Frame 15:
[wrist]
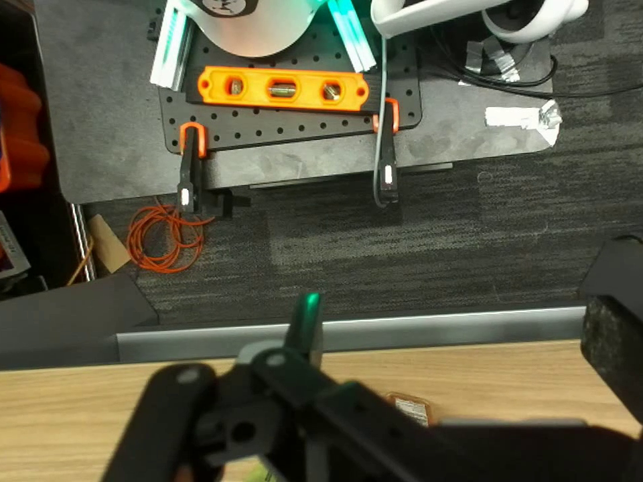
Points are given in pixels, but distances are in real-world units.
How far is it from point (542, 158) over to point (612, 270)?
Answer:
Approx. 1.2 ft.
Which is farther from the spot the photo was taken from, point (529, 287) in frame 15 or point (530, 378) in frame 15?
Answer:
Point (529, 287) in frame 15.
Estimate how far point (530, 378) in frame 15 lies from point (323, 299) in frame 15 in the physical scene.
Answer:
Approx. 3.7 ft.
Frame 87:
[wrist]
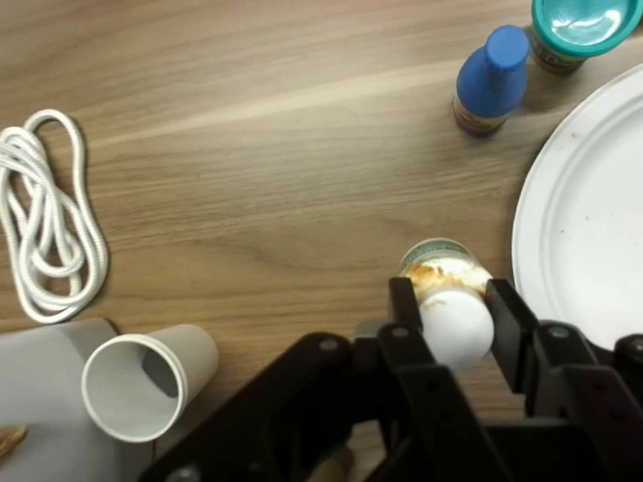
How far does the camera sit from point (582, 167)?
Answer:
Approx. 0.9 ft.
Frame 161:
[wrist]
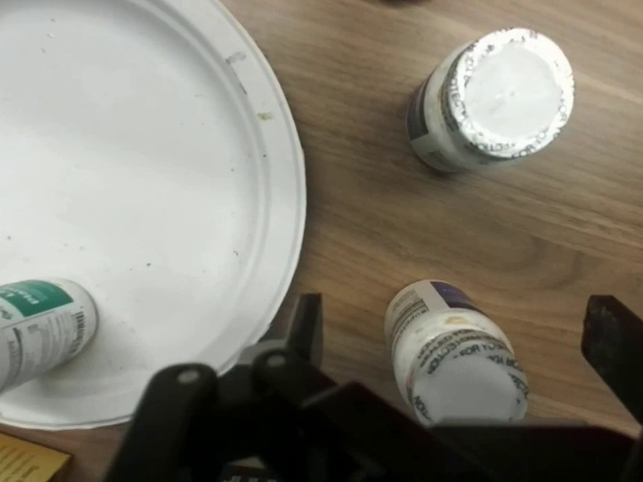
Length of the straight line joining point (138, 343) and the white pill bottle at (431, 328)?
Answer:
Approx. 0.5 ft.
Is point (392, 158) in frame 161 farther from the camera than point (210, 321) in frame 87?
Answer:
No.
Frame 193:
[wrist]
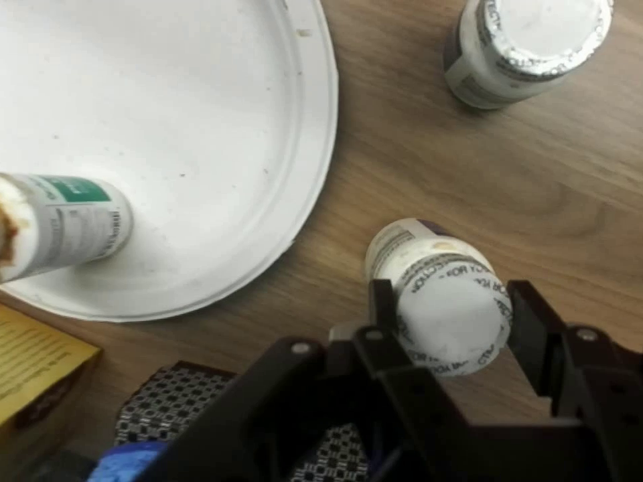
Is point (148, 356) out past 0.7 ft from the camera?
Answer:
Yes.
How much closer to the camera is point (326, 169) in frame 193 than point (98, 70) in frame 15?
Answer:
1.3 ft.
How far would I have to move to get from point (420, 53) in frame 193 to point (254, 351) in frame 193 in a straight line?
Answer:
Approx. 0.6 ft.
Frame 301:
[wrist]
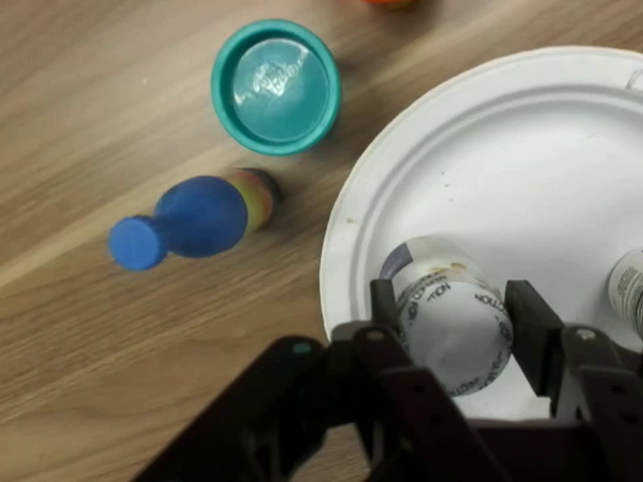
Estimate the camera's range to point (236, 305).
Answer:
Approx. 0.9 ft.
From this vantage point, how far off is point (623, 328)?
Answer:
Approx. 0.8 ft.
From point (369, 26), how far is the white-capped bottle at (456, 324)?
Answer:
Approx. 0.5 ft.
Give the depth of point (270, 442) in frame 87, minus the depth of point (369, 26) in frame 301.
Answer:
-0.5 ft.
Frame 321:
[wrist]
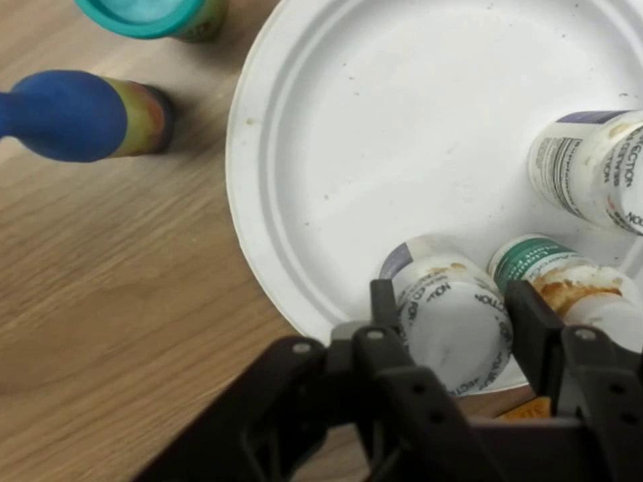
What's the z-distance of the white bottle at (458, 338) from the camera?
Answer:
Approx. 0.5 ft.
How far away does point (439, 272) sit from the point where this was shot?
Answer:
Approx. 0.5 ft.
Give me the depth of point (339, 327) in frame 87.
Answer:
Approx. 1.1 ft.
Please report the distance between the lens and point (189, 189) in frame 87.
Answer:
Approx. 1.1 ft.
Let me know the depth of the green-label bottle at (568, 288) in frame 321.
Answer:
Approx. 0.5 ft.
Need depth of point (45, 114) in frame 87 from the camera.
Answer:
Approx. 1.2 ft.
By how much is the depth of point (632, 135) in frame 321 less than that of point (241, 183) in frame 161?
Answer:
0.3 ft.
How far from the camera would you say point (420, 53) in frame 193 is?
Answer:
Approx. 0.8 ft.
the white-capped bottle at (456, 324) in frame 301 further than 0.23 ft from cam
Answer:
Yes.
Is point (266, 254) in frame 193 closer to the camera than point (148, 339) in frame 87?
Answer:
Yes.
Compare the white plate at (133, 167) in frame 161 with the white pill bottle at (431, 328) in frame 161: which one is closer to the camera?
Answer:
The white pill bottle.
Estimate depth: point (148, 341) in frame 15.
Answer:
Approx. 4.2 ft.
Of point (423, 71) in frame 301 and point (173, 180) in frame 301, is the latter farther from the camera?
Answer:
Yes.
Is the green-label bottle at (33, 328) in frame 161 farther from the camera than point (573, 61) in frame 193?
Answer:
Yes.
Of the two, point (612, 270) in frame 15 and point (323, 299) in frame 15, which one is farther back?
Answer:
Point (323, 299) in frame 15.
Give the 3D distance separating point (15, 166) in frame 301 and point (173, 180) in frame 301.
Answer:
Approx. 0.3 ft.
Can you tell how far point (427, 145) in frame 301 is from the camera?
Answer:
Approx. 0.7 ft.
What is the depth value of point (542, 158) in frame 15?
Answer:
Approx. 4.6 ft.
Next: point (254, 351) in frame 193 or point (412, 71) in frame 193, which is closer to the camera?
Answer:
Point (412, 71) in frame 193.
